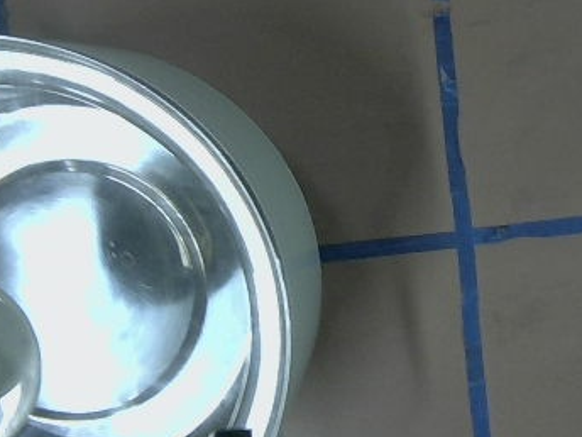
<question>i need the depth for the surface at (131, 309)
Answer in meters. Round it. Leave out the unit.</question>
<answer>0.41</answer>
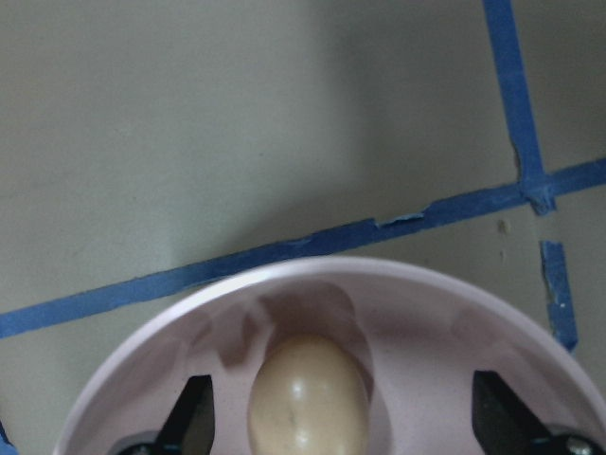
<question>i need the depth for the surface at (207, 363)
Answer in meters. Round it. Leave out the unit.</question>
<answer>0.16</answer>
